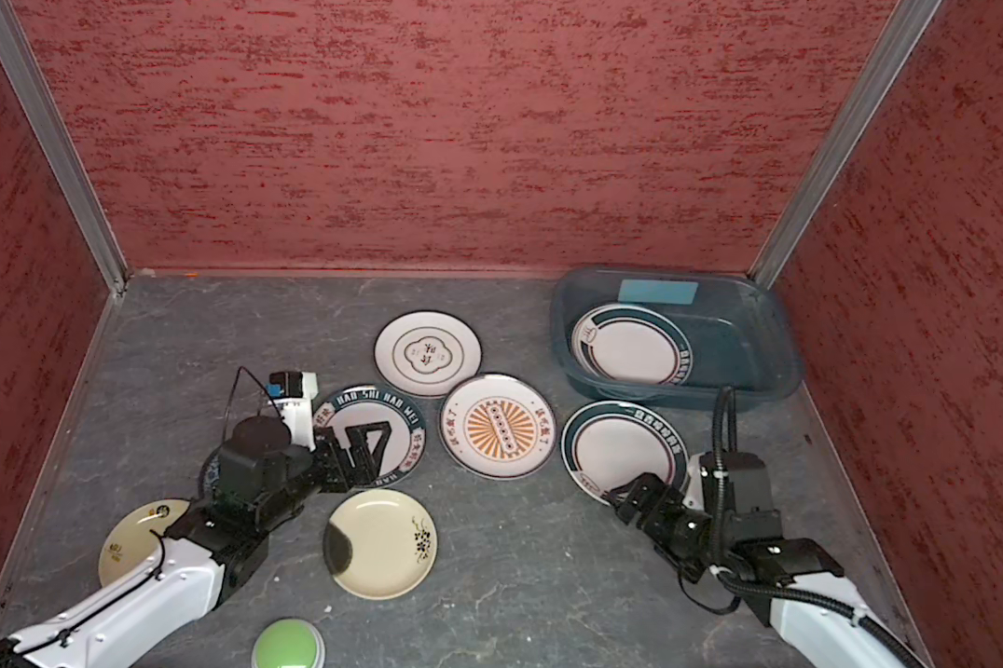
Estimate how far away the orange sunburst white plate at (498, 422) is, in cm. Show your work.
True size: about 17.8 cm
Edge pixels: (440, 422), (556, 422)
Size in the image = 556 - 440 = 116 px
Focal length: about 670 px
Depth = focal length * true size / size in the image = 670 * 17.8 / 116 = 102.8 cm
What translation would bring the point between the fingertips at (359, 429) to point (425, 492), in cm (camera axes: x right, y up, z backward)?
8.6, -10.7, -11.8
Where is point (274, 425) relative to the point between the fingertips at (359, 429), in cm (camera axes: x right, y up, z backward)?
-7.2, 2.7, 17.2
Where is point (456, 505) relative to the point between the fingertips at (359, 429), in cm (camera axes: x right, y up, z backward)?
12.9, -12.3, -10.7
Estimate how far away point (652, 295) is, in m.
1.181
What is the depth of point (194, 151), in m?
1.079
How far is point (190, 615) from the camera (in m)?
0.585
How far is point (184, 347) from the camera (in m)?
1.138
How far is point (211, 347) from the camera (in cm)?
114.4
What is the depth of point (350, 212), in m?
1.180
